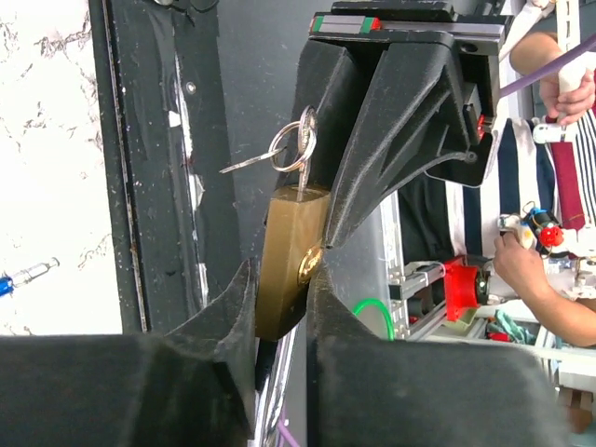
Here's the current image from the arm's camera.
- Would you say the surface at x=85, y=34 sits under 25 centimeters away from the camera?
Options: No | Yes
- No
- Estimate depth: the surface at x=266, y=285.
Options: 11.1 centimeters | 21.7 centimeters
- 11.1 centimeters
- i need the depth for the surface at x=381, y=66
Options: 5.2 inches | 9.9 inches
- 5.2 inches
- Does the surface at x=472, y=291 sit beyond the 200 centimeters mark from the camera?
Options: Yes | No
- No
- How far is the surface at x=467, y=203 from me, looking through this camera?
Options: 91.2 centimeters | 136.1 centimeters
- 91.2 centimeters
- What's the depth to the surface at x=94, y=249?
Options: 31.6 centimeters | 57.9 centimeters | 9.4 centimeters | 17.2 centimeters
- 31.6 centimeters
